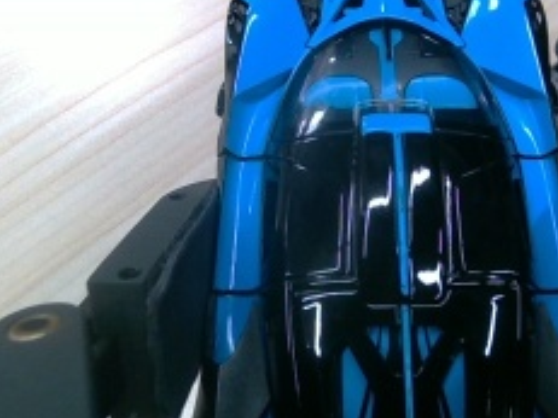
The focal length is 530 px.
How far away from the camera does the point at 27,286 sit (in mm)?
176

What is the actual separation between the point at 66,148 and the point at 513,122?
0.540ft

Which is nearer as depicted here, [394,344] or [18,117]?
[394,344]

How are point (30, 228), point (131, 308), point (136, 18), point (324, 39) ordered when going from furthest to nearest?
point (136, 18) > point (30, 228) > point (324, 39) > point (131, 308)

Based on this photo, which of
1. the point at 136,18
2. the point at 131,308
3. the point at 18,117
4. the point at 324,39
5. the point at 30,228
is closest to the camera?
the point at 131,308

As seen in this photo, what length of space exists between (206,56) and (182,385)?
0.557 feet

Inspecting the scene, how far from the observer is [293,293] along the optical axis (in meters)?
0.077

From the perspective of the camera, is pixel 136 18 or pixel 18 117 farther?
pixel 136 18

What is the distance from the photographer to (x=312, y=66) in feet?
0.301

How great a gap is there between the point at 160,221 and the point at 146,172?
0.118 metres

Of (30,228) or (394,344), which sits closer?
(394,344)

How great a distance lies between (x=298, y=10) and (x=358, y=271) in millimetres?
53

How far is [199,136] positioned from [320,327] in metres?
0.139

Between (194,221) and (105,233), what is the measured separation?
11.2 centimetres

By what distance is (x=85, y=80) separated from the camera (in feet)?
0.703

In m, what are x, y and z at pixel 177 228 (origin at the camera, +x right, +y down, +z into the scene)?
(-0.014, 0.003, 0.078)

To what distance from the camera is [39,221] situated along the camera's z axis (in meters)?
0.187

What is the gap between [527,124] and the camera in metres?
0.083

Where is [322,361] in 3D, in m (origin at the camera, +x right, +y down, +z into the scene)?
(0.006, 0.021, 0.073)

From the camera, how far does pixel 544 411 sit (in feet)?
0.227

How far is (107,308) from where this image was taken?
6.7 centimetres

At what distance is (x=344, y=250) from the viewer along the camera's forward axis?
7.7 cm

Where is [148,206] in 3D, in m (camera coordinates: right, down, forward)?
(-0.044, -0.001, 0.188)
